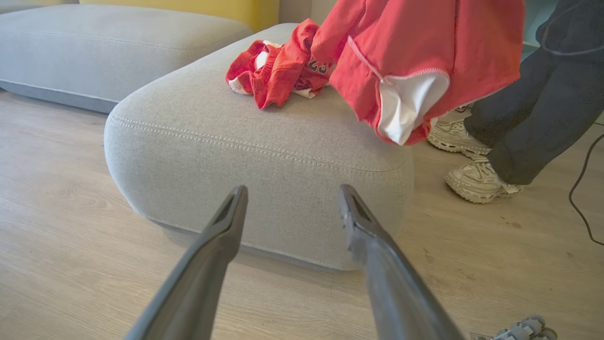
### Is it the crumpled red garment at 276,78 or the spot at 547,129 that's closer to the camera?
crumpled red garment at 276,78

### How far into the scene is the white-lined red garment at 415,61, counting from the camera? In metres, please. Leave out the unit.
0.239

### Is the spot at 84,274 more in the foreground than the large grey upholstered seat at 235,142?
no

### Check which of the spot at 350,313 and the spot at 277,211 is farther from the camera.
spot at 350,313

### please estimate depth for the spot at 463,87
In metres, please. Leave out the unit.
0.246

### How far from the camera would you say the spot at 546,102 is? In metres, please. Leave out the unit.
0.622

### In the actual world, the crumpled red garment at 276,78 is how far from the white-lined red garment at 415,61? In metres, please. Leave out the unit.
0.201

### How far from the camera would you say the spot at 289,15 is? In metres, please. Leave out the unit.
1.253

